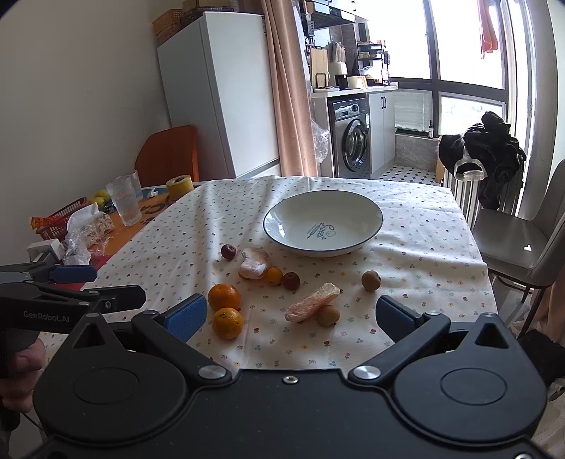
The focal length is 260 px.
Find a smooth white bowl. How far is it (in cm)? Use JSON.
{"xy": [324, 224], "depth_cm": 49.6}
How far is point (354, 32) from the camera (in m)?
2.267
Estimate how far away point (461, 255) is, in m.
0.367
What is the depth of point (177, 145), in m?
1.270
